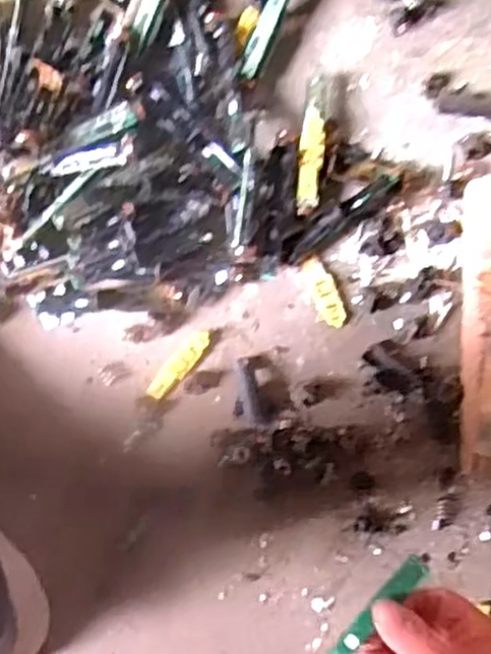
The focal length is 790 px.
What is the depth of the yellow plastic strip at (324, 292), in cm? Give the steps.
Edges: (311, 257), (340, 328)
True span ≈ 5.9 cm
Span in pixels = √((340 - 311)² + (328 - 257)²) = 77 px
Depth = focal length · true span / span in pixels = 790 · 5.9 / 77 = 60.5 cm
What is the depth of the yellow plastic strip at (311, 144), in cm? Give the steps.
Edges: (315, 76), (308, 214)
True span ≈ 10.4 cm
Span in pixels = √((315 - 308)² + (214 - 76)²) = 138 px
Depth = focal length · true span / span in pixels = 790 · 10.4 / 138 = 59.5 cm
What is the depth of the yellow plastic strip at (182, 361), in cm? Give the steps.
Edges: (210, 331), (149, 397)
True span ≈ 6.9 cm
Span in pixels = √((210 - 149)² + (397 - 331)²) = 90 px
Depth = focal length · true span / span in pixels = 790 · 6.9 / 90 = 60.6 cm
